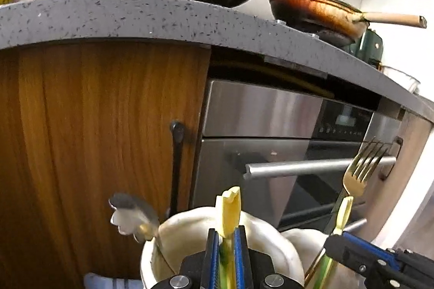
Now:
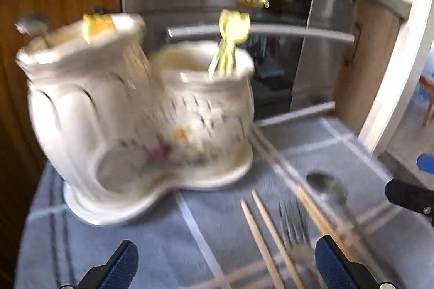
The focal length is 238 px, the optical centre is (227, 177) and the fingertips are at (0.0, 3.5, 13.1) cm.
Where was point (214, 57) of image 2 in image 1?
[322, 247]
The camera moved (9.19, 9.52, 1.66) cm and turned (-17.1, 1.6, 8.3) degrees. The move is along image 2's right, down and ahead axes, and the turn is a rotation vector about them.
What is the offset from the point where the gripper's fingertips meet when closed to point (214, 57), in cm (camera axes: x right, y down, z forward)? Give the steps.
In image 1: (322, 247)
Lens distortion: too large to triangulate
Depth by eye ≈ 18.2 cm
Right of the camera ≈ -1.1 cm
Down from the camera ≈ -10.1 cm
Offset = (right, down, depth) − fingertips = (-1.1, -10.1, 18.2) − (0.0, 3.5, 13.1) = (-1.1, -13.6, 5.1) cm
Would the fingertips close on that exact spot? no
